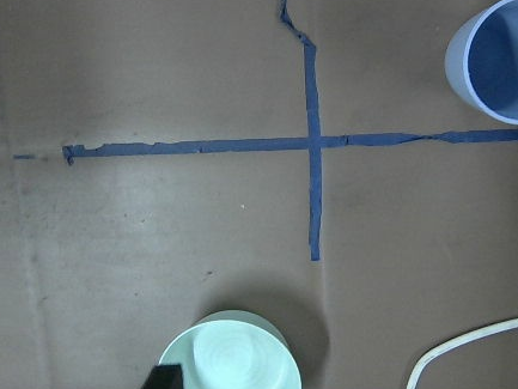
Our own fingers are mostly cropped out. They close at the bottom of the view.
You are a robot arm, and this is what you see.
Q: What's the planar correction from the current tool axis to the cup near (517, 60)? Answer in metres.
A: Go 0.148 m right and 0.120 m up.
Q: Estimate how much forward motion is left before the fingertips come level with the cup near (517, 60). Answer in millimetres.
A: Estimated 279 mm.
